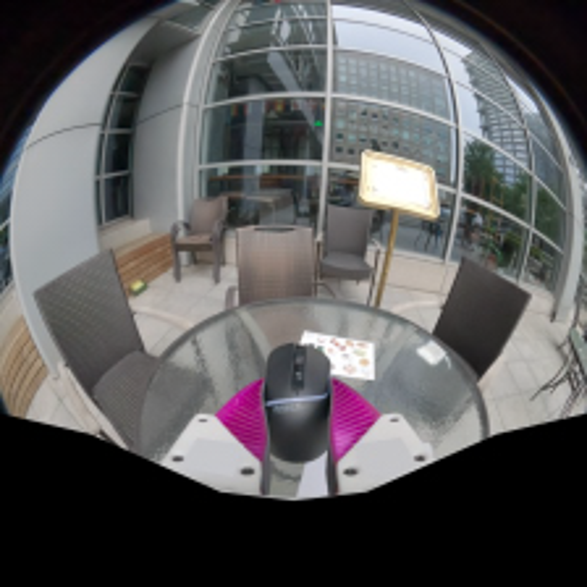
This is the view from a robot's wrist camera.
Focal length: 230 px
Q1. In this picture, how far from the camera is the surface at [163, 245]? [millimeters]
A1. around 2820 mm

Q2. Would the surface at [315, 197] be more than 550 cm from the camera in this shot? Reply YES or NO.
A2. NO

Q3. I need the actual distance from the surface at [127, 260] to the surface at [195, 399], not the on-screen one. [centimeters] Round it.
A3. around 256 cm

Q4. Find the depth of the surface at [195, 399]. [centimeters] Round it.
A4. around 44 cm

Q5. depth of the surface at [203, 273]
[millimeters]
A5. around 2899 mm

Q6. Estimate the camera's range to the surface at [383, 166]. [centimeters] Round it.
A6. around 99 cm

